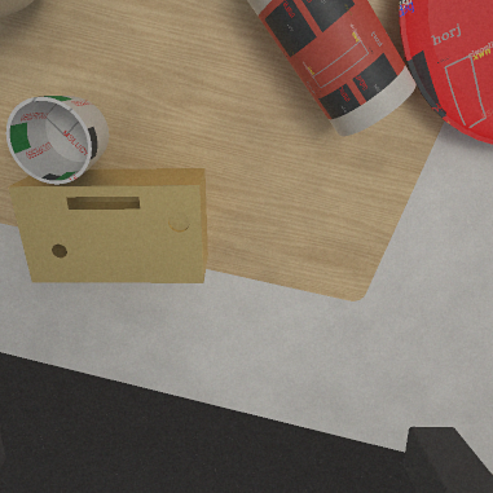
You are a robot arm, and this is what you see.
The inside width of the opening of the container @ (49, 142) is 54 mm.
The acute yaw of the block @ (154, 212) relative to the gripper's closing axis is 1 degree.
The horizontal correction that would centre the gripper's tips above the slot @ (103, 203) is 90 mm.
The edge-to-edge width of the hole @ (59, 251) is 12 mm.
